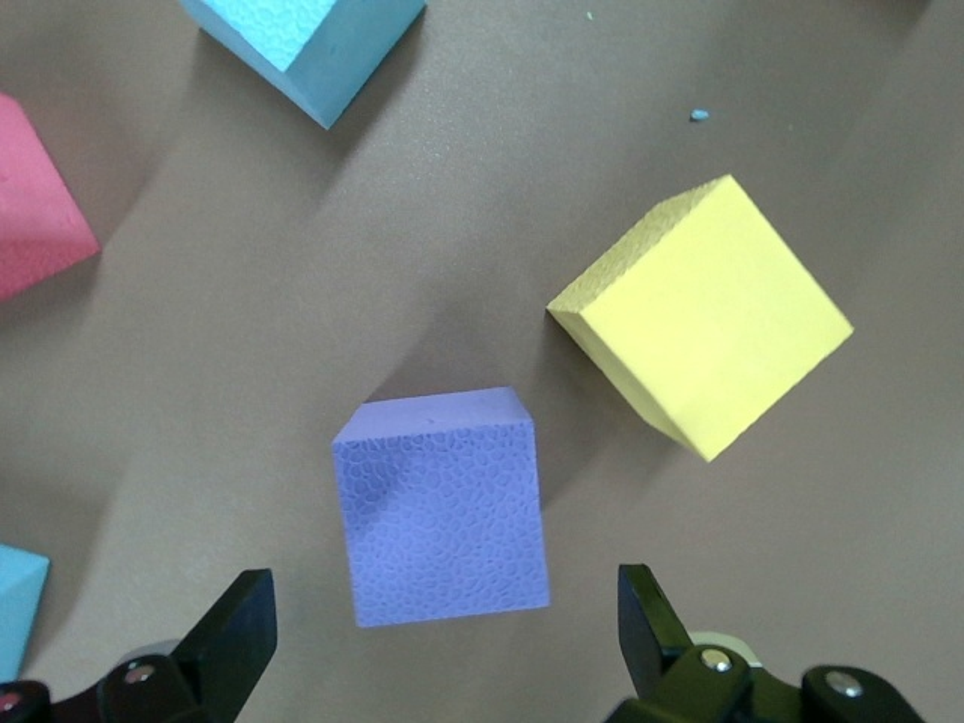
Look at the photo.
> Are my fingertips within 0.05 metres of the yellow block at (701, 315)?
Nope.
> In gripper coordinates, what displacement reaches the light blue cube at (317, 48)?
0.037 metres left / 0.148 metres up / 0.018 metres forward.
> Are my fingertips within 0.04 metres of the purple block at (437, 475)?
Yep.
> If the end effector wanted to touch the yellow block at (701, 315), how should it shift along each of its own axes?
0.074 metres right / 0.073 metres up / 0.014 metres forward.
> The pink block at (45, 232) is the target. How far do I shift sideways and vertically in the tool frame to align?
0.133 metres left / 0.099 metres up.
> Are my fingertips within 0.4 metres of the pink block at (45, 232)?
Yep.
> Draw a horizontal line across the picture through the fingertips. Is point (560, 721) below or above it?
Below.
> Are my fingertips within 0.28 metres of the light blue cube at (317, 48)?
Yep.
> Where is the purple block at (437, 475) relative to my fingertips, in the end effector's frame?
0.003 metres left / 0.025 metres up / 0.014 metres forward.
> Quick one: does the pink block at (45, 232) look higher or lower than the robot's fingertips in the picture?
Higher.
